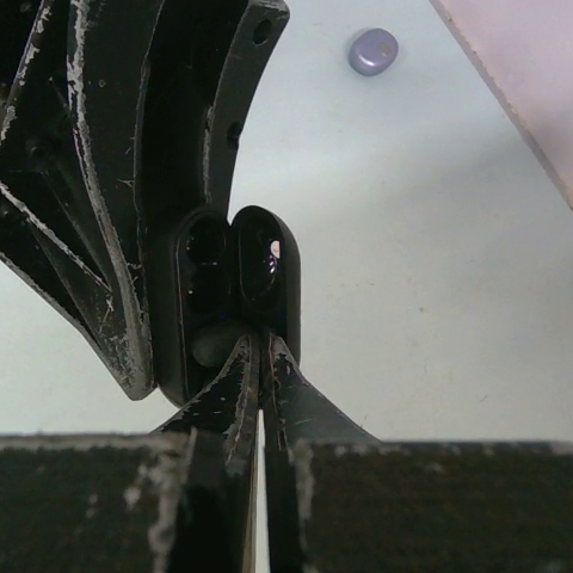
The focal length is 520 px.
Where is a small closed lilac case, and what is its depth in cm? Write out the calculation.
Pixel: (374, 51)
Edge pixels: (354, 70), (390, 34)
Size in pixels = √((390 - 354)² + (70 - 34)²) = 51 px
Physical size ≈ 6.0 cm
Depth = focal length × physical size / size in pixels = 520 × 6.0 / 51 = 61.2 cm
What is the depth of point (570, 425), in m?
0.511
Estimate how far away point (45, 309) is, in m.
0.444
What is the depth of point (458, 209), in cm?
56.9
